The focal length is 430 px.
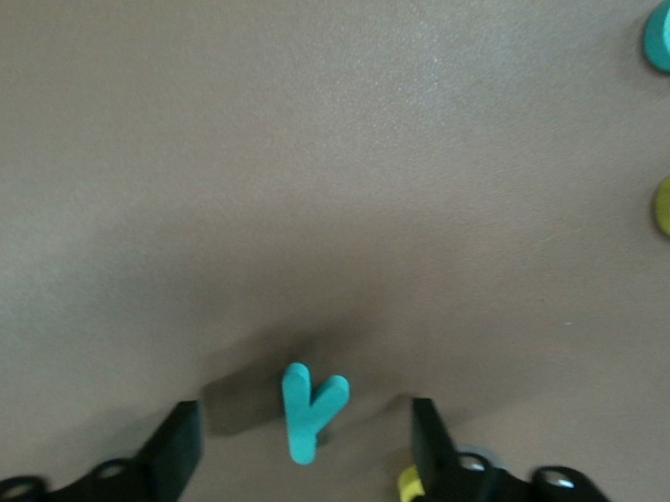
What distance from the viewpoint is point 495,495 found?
0.100 metres

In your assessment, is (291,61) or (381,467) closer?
(291,61)

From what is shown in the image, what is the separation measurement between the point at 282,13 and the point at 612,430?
0.614 feet

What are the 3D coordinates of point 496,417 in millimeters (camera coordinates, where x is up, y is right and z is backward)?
(-61, 59, -156)

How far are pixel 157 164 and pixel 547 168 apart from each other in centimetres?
12.9

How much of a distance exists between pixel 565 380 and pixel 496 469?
0.063 meters

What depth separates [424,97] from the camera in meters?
0.136

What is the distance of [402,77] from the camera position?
13.5 centimetres

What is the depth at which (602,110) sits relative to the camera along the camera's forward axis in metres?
0.138

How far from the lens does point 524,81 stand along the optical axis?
0.447 ft

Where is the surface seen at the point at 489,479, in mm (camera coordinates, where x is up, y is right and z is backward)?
(-56, 38, -102)

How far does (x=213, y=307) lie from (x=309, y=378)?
0.043 metres

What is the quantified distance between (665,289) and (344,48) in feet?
0.453

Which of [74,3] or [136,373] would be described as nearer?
[74,3]

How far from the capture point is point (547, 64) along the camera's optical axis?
0.444 ft

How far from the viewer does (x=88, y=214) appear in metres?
0.141

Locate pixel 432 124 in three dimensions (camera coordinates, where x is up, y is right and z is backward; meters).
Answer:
(0.041, 0.032, -0.138)

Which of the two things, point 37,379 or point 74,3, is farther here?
point 37,379

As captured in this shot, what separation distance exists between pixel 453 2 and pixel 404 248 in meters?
0.079

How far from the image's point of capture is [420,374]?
0.153 meters

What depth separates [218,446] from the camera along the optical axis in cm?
15.6
